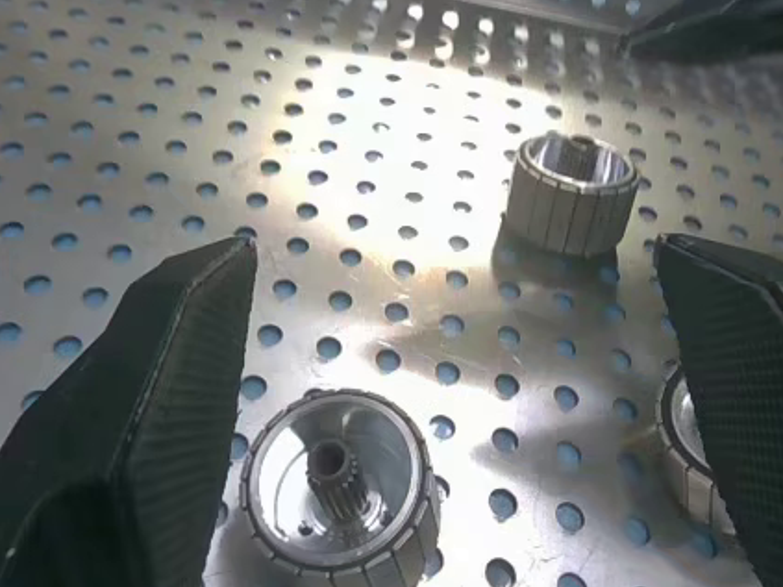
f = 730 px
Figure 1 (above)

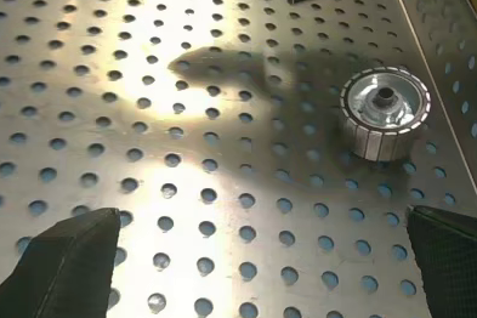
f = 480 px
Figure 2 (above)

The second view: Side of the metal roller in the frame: right.
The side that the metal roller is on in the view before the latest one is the right.
